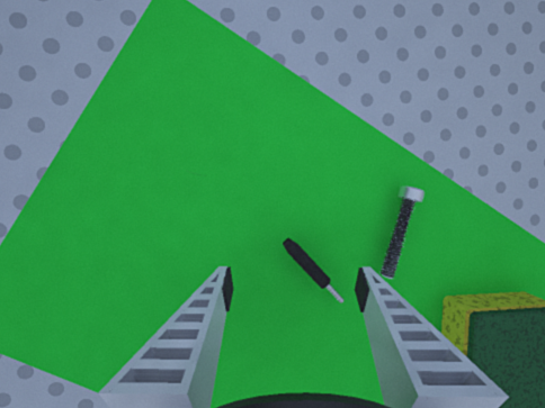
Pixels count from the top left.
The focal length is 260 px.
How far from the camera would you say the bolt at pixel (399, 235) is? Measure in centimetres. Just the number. 17.1
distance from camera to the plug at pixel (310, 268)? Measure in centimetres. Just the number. 16.9
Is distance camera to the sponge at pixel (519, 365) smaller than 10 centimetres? No
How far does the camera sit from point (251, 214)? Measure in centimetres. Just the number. 17.0
